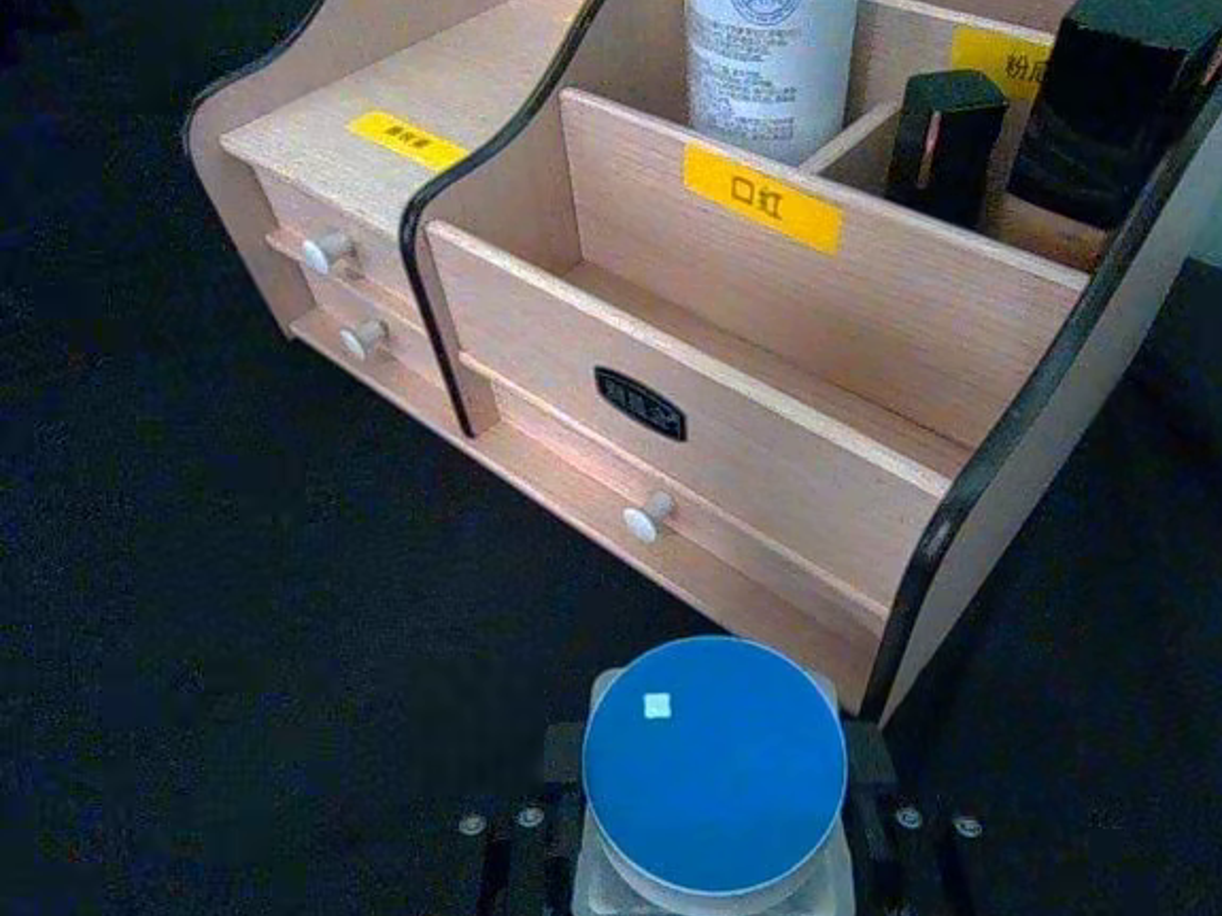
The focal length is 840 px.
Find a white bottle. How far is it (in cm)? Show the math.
Position in the image: (770, 52)
Edges: (687, 72), (849, 72)
Size in pixels = 849 - 687 = 162 px
Actual size ≈ 4.4 cm
Distance = focal length * actual size / size in pixels = 840 * 4.4 / 162 = 22.8 cm
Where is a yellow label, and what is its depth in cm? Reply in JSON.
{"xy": [764, 198], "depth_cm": 21.9}
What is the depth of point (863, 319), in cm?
22.4
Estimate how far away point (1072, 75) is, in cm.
17.2
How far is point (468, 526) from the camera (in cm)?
27.9
